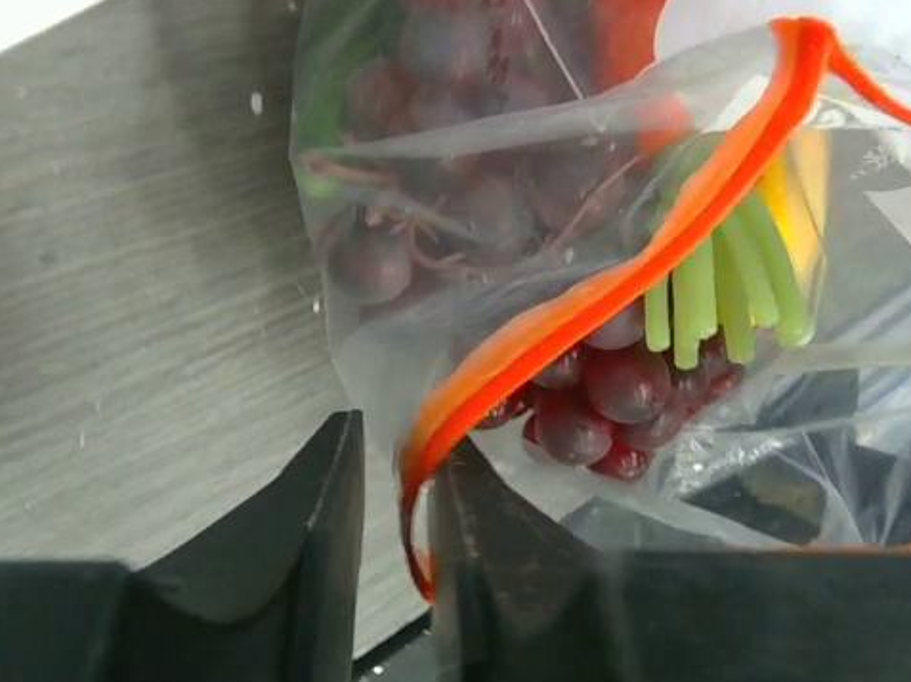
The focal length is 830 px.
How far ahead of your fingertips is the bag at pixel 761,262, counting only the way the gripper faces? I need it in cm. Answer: 5.0 centimeters.
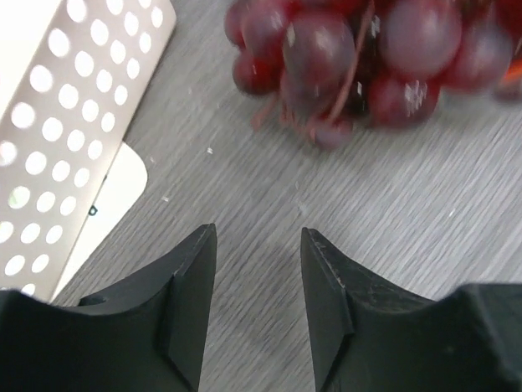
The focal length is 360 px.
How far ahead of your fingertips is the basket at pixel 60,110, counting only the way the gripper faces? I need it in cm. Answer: 3.5 centimeters.
